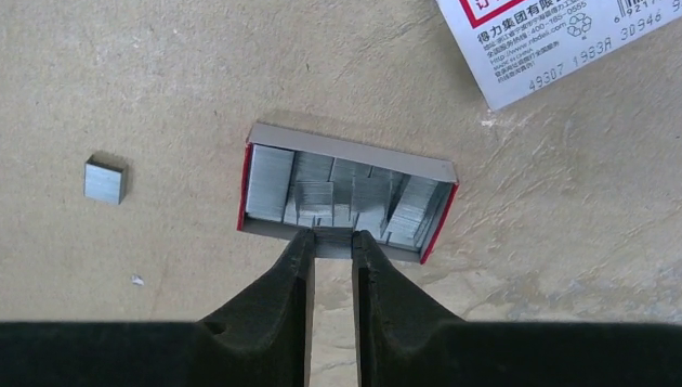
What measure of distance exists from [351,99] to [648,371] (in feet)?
0.405

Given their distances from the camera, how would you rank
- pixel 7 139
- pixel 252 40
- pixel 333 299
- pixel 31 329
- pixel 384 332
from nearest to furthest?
pixel 31 329
pixel 384 332
pixel 252 40
pixel 7 139
pixel 333 299

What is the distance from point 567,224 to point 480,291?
0.143ft

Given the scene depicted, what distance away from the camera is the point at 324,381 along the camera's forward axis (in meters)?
0.231

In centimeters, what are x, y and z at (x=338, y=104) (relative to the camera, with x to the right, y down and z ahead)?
(-0.1, -2.8, 14.9)

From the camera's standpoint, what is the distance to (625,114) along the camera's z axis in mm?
147

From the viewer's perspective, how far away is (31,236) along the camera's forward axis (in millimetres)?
184

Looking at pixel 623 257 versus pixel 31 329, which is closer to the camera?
pixel 31 329

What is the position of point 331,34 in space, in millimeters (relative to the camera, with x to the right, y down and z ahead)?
(-3, -46, 136)

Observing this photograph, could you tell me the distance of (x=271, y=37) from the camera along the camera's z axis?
13.7cm

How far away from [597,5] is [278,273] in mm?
101

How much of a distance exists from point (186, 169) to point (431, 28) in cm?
9.4

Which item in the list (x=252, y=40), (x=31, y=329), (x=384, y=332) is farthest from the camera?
(x=252, y=40)

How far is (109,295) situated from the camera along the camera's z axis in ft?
0.663

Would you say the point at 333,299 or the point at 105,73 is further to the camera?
the point at 333,299

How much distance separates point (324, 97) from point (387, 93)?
20mm

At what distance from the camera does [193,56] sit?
0.464 ft

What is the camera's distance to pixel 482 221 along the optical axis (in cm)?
17.3

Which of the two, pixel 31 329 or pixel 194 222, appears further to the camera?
pixel 194 222

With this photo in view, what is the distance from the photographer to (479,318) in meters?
0.202

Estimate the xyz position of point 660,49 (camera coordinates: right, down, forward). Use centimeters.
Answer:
(9.3, -4.2, 13.5)

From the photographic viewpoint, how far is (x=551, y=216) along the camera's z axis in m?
0.170

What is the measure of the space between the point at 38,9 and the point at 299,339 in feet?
0.410
